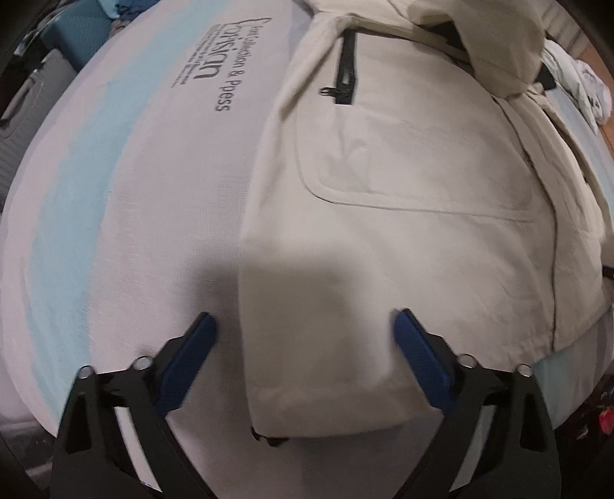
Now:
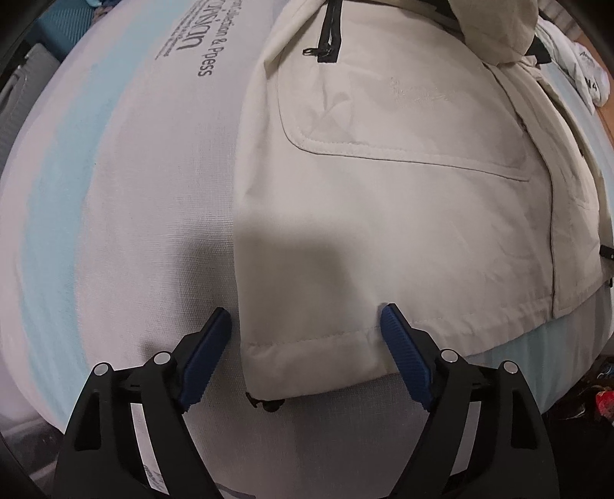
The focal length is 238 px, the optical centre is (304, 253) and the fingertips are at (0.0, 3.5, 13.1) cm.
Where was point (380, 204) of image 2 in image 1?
[391, 255]
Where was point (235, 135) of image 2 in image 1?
[252, 179]
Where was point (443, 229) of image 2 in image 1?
[450, 277]
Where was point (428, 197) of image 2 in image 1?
[437, 246]
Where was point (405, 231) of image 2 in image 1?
[414, 281]
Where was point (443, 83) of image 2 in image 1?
[454, 124]
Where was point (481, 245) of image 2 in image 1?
[485, 290]
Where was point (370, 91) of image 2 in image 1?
[386, 136]
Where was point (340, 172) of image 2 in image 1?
[355, 222]
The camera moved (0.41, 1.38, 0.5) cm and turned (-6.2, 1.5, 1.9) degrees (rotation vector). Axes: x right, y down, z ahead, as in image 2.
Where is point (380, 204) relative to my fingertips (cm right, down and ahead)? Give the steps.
In image 1: (391, 255)
Lens distortion: too large to triangulate
Depth: about 13.9 cm
Right of the camera: about 4.7 cm
Down from the camera: about -3.0 cm
From the fingertips = (right, down, depth) - fingertips = (4.7, -3.0, 13.9) - (0.0, 3.5, 13.1) = (4.7, -6.5, 0.8) cm
If I closed now, would that point be between the fingertips? no
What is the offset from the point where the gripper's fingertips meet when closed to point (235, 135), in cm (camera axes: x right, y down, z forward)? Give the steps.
In image 1: (252, 179)
Lens distortion: too large to triangulate
Depth: about 14.6 cm
Right of the camera: about -4.8 cm
Down from the camera: about -8.2 cm
From the fingertips = (right, down, depth) - fingertips = (-4.8, -8.2, 14.6) - (0.0, 3.5, 13.1) = (-4.8, -11.7, 1.5) cm
If I closed now, would that point be between the fingertips? no
